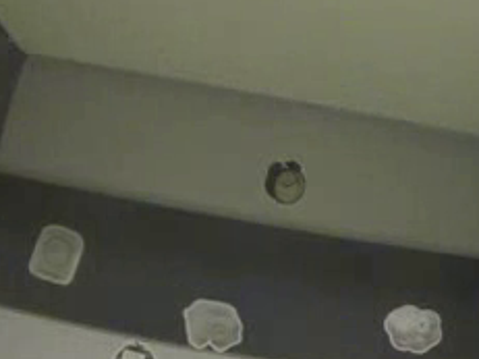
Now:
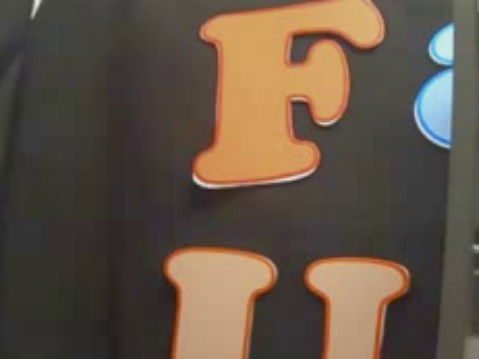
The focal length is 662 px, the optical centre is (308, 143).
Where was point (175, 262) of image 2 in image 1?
out of view
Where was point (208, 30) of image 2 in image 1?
out of view
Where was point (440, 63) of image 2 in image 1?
out of view
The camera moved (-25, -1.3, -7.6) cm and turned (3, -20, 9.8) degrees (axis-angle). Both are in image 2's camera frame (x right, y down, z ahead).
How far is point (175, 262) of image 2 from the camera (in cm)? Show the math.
Same point in image 1: out of view, so can't triangulate
Depth by eye ≈ 83.0 cm
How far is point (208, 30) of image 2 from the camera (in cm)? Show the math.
Same point in image 1: out of view, so can't triangulate
Depth by eye ≈ 90.1 cm
